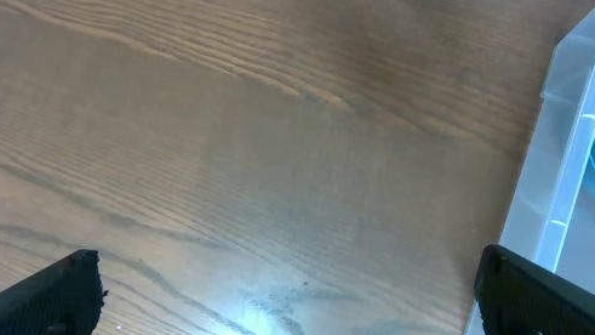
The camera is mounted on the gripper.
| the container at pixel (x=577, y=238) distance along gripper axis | 22.5 centimeters |
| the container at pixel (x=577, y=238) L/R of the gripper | right |
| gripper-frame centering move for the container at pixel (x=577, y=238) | right: 29.1 centimeters, then down: 19.1 centimeters |
